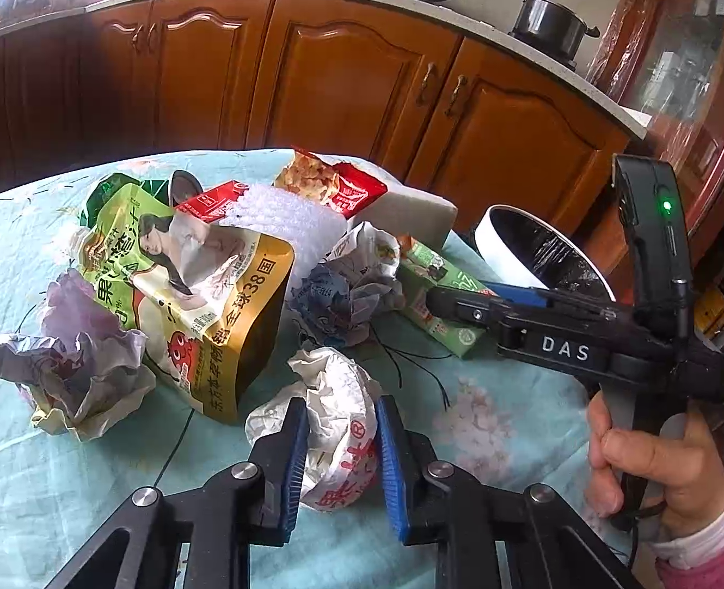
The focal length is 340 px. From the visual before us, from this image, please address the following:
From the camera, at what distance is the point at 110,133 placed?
909 millimetres

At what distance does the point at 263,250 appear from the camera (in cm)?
14.0

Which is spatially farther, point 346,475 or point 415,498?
point 346,475

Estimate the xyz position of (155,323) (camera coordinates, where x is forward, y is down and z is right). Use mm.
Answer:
(141, 12, -98)

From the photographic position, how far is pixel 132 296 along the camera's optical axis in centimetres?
14.4

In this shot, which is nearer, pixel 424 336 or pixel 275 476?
pixel 275 476

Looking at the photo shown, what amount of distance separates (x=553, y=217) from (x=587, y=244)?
160 millimetres

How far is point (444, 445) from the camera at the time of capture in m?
0.170

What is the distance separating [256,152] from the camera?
1.173 ft

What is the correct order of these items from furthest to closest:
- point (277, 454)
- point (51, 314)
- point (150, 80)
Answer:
1. point (150, 80)
2. point (51, 314)
3. point (277, 454)

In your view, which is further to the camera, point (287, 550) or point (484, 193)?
point (484, 193)

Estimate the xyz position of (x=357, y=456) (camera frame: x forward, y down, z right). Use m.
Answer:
(0.104, 0.054, -0.001)

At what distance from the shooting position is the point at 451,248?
0.313m

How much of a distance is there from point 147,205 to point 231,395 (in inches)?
3.97

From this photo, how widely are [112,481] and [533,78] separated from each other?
0.875 m

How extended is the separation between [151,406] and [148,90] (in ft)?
3.700

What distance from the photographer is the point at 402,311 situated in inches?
8.85

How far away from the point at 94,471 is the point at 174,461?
43mm

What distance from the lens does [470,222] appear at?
0.835 m

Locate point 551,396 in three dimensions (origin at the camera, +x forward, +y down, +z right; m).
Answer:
(0.217, 0.072, 0.142)

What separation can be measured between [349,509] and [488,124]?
780 millimetres

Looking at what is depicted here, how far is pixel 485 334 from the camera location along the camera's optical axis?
242mm

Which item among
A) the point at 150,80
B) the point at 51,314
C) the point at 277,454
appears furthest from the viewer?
the point at 150,80
